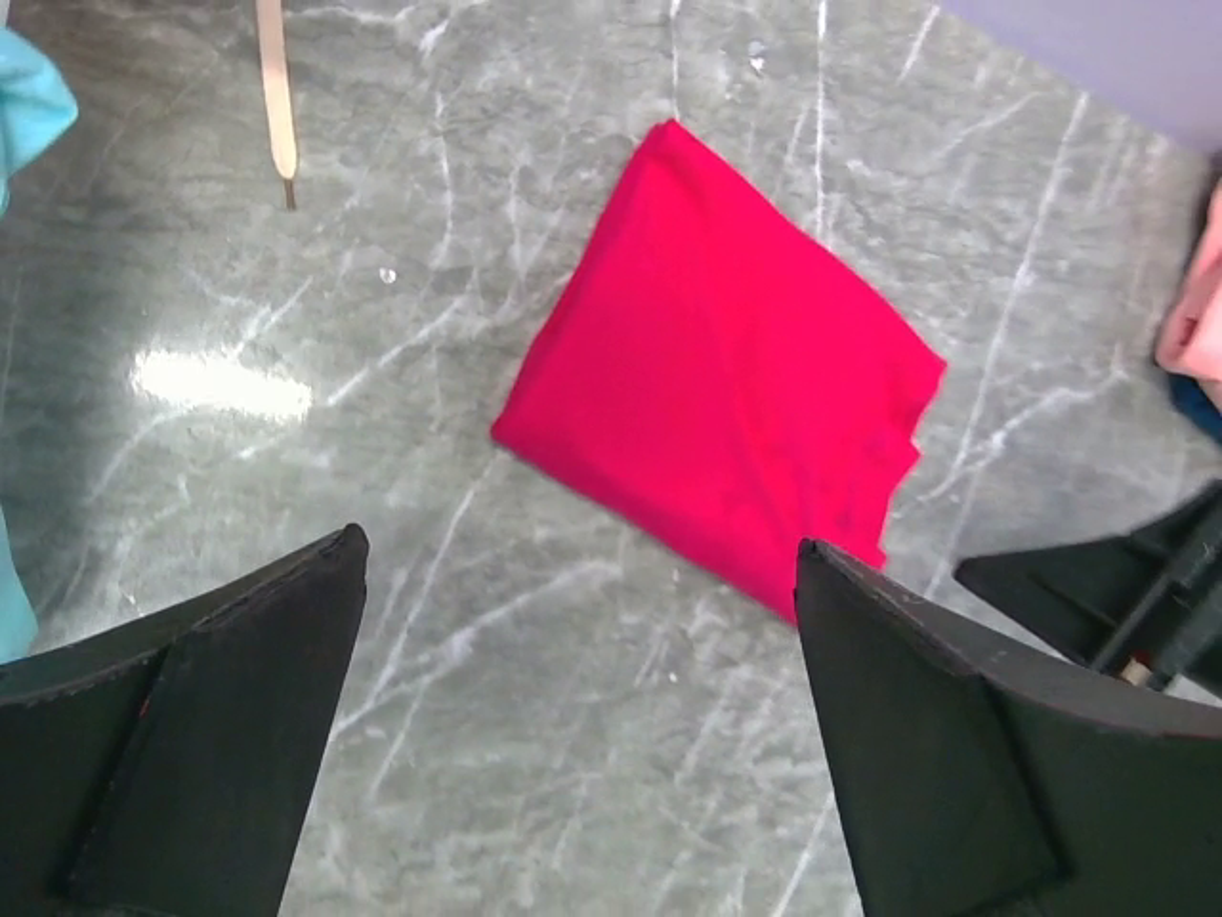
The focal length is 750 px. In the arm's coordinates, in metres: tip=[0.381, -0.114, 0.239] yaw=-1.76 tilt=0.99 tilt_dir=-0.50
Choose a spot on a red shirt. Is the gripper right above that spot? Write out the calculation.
Red shirt: at (718, 373)
Going straight down, the gripper lands at: (399, 516)
Gap right in the picture ≈ 0.156 m
Gap up in the picture ≈ 0.075 m
Picture right, in the arm's axes = (cos(yaw), sin(yaw)) = (cos(-1.76), sin(-1.76)) = (-0.188, -0.982)
Picture up, in the arm's axes = (-sin(yaw), cos(yaw)) = (0.982, -0.188)
Move = gap right × picture right + gap up × picture up = 0.156 × (-0.188, -0.982) + 0.075 × (0.982, -0.188) = (0.044, -0.167) m
New position = tip + move = (0.381, -0.114) + (0.044, -0.167) = (0.425, -0.281) m
Length of the move = √(0.044² + (-0.167)²) = 0.173 m
Lined up (within 0.02 m)? 0.173 ≥ 0.02, so no
